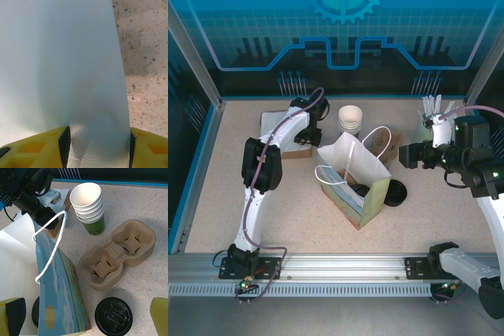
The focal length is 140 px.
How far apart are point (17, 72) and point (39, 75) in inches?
0.95

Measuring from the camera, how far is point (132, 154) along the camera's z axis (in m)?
0.07

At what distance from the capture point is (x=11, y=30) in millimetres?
133

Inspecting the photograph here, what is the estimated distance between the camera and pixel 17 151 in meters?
0.06

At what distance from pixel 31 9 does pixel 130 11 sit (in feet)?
0.28

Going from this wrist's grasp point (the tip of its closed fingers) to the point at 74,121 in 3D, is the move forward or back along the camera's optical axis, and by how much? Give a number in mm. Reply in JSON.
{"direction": "forward", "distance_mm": 20}

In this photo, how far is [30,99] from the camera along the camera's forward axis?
14.5 cm

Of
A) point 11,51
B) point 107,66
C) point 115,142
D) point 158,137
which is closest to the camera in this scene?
point 158,137

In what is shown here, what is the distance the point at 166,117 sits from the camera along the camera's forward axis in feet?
0.41

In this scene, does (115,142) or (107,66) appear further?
(107,66)

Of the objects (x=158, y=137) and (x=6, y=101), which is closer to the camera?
(x=158, y=137)

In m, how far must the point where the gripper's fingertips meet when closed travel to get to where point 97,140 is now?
0.01

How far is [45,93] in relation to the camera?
137 mm

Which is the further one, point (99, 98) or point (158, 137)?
point (99, 98)

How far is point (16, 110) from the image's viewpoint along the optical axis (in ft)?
0.51

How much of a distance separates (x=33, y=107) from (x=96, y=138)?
7.9cm

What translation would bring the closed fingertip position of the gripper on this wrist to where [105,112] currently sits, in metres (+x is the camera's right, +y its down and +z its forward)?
(0.008, -0.012, 0.012)

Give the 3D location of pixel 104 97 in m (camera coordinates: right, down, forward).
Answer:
(0.017, 0.011, 0.110)

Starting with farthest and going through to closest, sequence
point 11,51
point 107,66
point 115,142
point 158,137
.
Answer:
point 11,51
point 107,66
point 115,142
point 158,137

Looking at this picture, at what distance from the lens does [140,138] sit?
70 mm

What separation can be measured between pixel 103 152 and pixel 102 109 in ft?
0.10

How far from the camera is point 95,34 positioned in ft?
0.38

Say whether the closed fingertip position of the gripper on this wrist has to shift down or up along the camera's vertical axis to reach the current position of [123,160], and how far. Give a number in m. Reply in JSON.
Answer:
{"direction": "down", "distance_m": 0.017}

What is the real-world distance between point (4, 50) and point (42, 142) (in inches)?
4.26

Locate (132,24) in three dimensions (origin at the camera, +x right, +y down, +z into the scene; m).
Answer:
(0.041, -0.050, 0.111)

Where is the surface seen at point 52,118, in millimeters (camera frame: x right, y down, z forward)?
(-29, 33, 133)

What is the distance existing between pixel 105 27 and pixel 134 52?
3.4 cm
